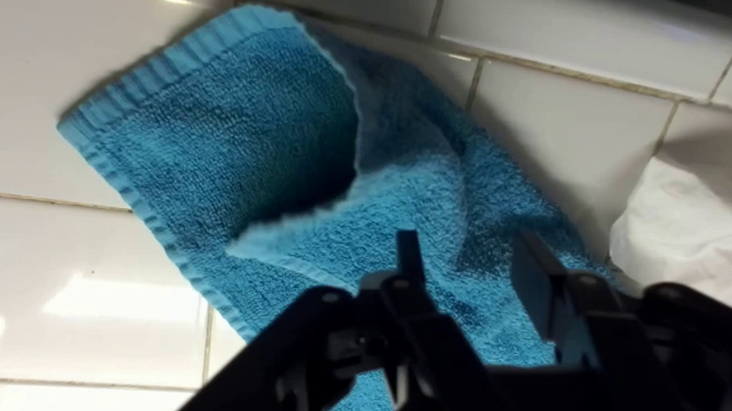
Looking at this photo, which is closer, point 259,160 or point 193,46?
point 193,46

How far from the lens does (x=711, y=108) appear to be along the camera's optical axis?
0.244 meters

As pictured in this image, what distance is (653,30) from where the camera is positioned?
0.222 metres

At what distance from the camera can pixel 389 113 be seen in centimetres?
19.8

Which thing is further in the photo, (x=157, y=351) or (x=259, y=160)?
(x=157, y=351)

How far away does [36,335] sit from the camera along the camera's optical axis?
259mm

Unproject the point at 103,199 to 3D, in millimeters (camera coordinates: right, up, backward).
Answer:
(-124, 3, -230)

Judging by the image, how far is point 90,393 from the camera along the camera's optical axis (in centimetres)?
27.9

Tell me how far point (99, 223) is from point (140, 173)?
0.035 meters

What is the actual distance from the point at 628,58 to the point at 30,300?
0.322 metres

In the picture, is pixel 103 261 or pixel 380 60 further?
pixel 103 261

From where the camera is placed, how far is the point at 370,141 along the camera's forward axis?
187 mm

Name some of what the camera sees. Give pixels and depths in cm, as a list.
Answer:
- blue towel (385, 209): 22.1 cm
- tiled counter (61, 246): 23.8 cm

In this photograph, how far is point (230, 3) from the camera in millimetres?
200

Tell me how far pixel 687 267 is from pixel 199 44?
0.292 m

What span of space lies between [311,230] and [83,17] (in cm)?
12.8

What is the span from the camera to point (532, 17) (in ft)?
0.698

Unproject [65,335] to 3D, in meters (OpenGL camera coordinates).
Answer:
(-0.160, -0.069, -0.260)
